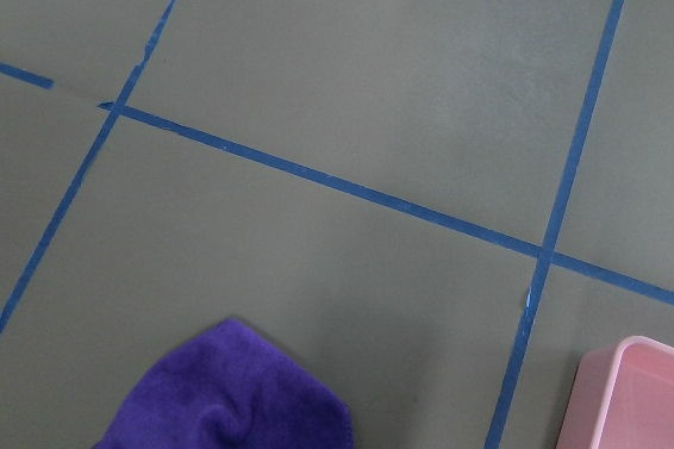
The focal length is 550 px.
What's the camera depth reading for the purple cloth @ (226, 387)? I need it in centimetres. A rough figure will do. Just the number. 42
